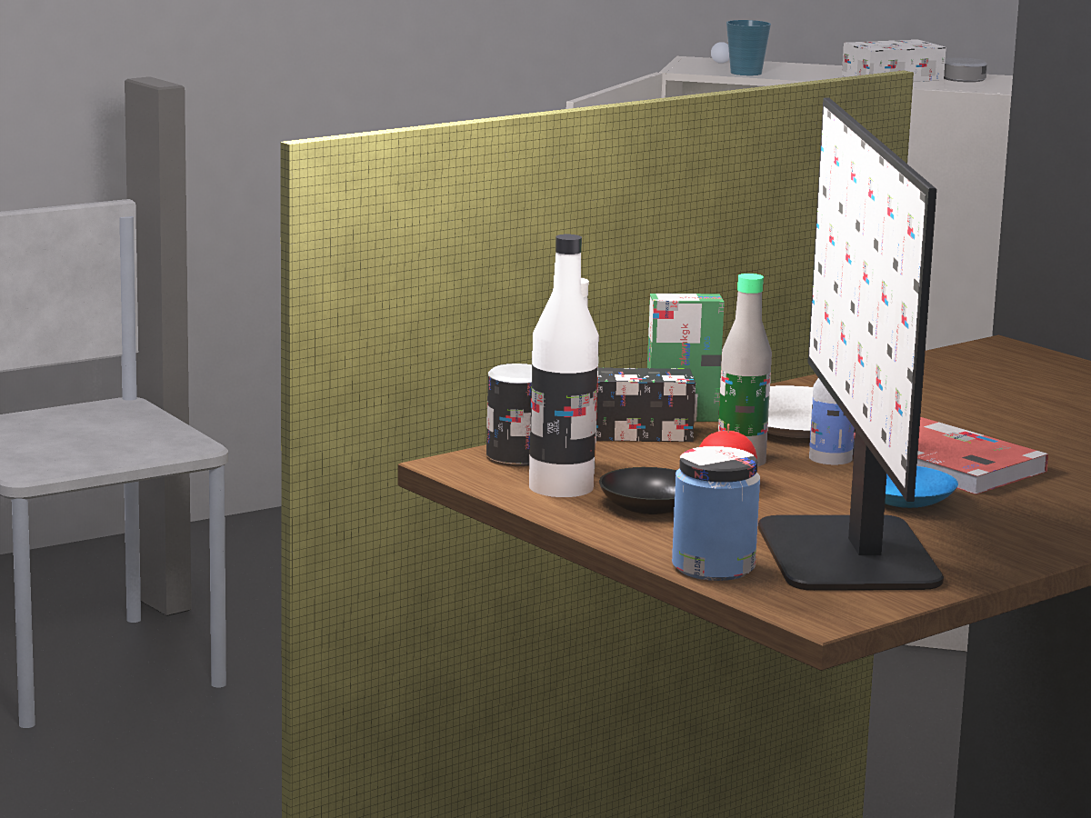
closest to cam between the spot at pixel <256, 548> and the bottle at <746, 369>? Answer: The bottle at <746, 369>.
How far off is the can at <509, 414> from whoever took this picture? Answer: 3.06 m.
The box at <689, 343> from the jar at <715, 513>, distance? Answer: 0.59 m.
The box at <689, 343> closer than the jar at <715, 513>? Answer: No.
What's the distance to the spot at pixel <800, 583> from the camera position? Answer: 2.70 m.
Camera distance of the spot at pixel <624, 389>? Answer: 3.17 m.
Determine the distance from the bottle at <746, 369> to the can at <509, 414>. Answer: 0.29 m.
